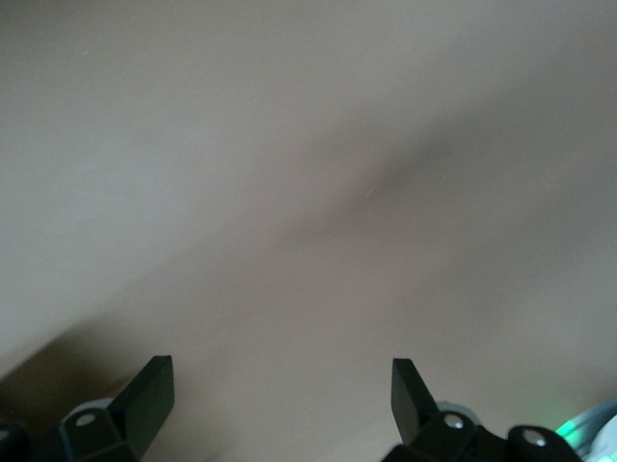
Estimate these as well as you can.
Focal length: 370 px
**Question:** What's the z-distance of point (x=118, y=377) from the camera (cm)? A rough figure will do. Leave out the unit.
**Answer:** 47

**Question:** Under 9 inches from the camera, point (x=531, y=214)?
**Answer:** no

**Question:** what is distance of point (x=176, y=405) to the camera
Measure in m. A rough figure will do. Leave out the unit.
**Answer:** 0.49

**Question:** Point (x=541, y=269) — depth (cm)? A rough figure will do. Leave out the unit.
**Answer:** 48

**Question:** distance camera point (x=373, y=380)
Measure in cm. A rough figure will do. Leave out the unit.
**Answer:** 51

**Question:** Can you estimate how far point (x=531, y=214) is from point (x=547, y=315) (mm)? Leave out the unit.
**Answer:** 148

